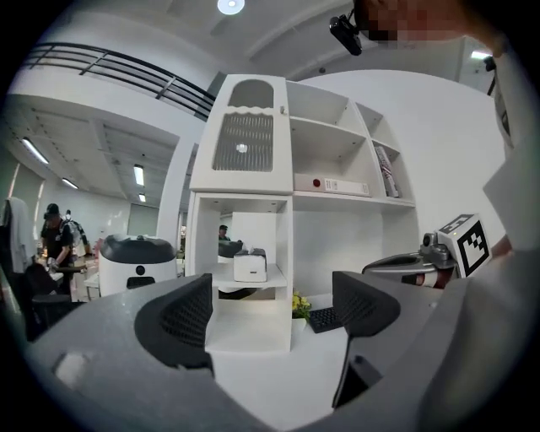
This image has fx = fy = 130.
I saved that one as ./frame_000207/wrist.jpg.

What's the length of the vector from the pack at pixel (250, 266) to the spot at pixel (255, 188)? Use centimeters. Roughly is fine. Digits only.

21

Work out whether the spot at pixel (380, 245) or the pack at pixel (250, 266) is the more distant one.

spot at pixel (380, 245)

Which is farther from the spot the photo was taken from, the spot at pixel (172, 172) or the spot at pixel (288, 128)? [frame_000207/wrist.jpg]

spot at pixel (172, 172)

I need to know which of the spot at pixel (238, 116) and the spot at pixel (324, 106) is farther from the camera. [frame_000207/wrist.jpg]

spot at pixel (324, 106)

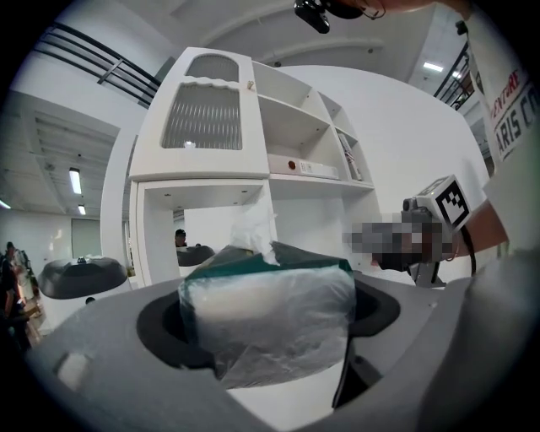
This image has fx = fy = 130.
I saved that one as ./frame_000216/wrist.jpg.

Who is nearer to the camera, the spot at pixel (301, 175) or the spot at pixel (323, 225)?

spot at pixel (301, 175)

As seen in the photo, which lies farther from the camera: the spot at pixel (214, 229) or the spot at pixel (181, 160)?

spot at pixel (214, 229)

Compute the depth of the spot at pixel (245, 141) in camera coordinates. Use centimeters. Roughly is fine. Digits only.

28

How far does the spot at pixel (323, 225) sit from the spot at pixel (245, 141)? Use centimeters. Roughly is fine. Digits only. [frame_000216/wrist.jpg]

80

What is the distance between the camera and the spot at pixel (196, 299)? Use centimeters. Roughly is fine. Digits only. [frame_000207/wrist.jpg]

6

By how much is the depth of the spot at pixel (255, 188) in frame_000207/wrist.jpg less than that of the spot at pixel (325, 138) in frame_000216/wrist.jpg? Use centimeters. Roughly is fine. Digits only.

21

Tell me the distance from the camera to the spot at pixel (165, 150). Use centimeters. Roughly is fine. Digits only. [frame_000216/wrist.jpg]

19

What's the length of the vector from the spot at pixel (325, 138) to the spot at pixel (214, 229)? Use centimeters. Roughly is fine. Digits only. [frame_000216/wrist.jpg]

122

